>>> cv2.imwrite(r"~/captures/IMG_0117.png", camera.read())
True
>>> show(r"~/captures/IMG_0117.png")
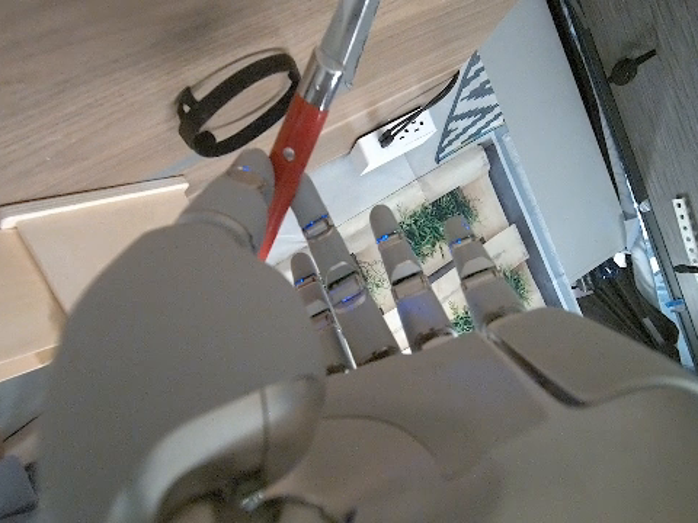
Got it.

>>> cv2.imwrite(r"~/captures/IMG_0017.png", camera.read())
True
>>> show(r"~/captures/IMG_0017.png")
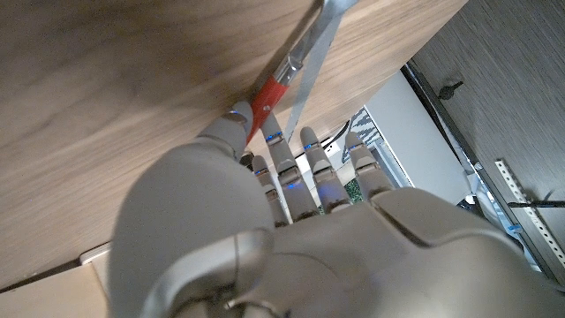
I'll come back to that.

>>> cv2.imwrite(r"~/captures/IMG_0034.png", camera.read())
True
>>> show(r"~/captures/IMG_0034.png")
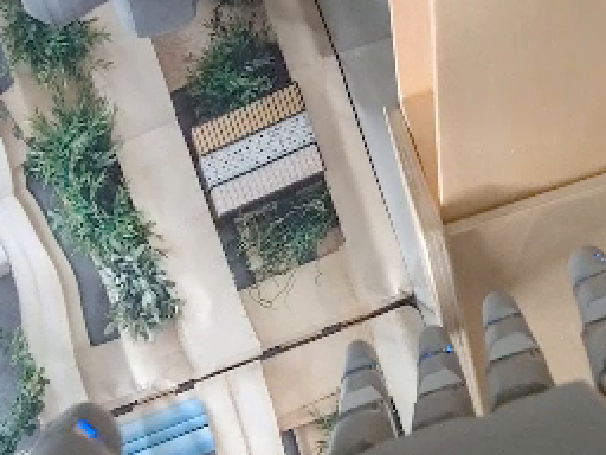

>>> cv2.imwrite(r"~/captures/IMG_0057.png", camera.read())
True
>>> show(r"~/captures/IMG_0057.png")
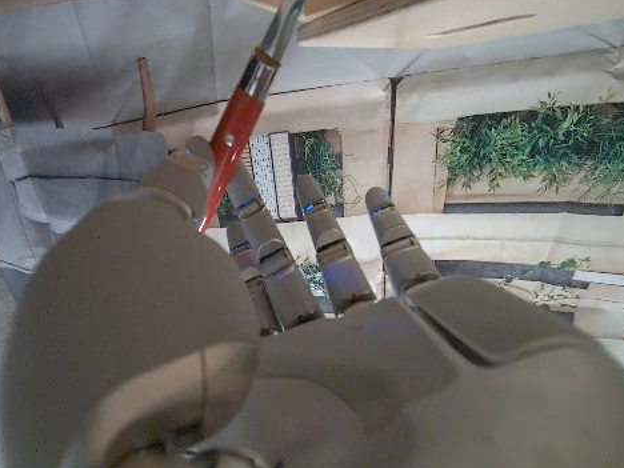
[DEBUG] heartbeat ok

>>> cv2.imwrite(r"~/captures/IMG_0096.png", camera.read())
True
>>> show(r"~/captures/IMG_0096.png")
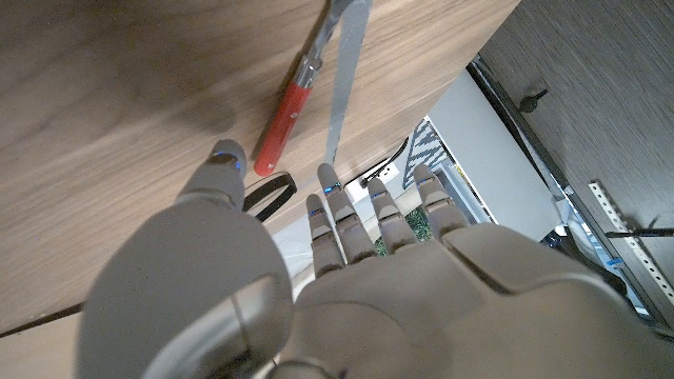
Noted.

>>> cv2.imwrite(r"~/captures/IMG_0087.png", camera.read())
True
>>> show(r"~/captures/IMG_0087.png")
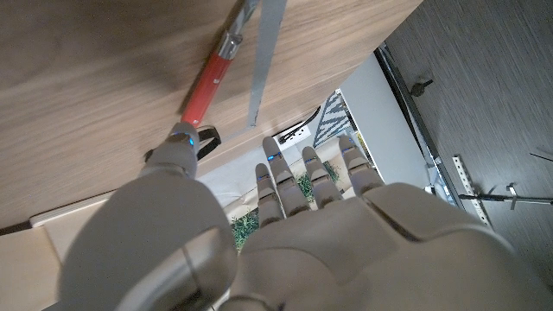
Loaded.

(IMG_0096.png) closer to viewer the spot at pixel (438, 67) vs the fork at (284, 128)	The fork at (284, 128)
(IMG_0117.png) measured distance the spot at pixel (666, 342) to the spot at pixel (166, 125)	7.8 ft
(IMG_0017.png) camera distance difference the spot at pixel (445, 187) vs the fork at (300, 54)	4.6 ft
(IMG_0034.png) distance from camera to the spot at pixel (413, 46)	0.9 ft
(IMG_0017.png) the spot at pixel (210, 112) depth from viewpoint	0.4 ft
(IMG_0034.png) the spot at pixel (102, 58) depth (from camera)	2.0 ft
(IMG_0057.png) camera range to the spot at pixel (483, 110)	1.4 ft
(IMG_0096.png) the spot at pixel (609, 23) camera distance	3.3 ft
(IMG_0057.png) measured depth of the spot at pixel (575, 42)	1.3 ft
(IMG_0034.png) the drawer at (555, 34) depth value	0.6 ft
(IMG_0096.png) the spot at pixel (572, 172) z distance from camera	4.7 ft
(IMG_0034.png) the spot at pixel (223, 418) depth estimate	1.9 ft
